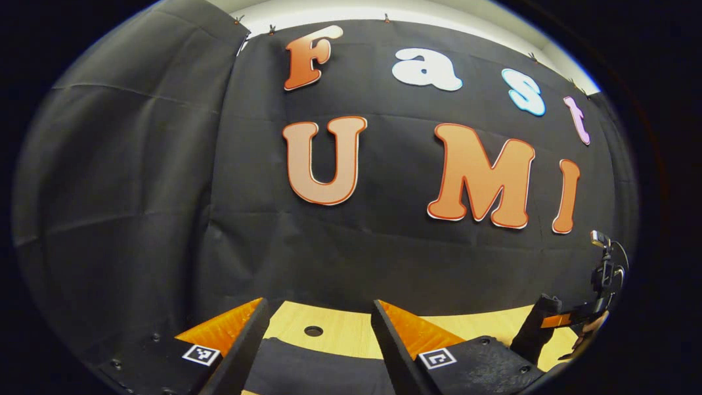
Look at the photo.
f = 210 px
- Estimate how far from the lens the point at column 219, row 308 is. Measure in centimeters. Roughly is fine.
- 62 cm or so.
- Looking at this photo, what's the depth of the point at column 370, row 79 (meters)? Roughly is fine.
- Close to 0.67 m.
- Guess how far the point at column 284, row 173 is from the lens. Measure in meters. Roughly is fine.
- 0.77 m, roughly.
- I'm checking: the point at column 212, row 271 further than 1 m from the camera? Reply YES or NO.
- NO
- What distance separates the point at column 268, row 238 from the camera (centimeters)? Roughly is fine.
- 75 cm, roughly.
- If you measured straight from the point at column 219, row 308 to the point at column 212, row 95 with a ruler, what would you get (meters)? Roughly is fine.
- About 1.04 m apart.
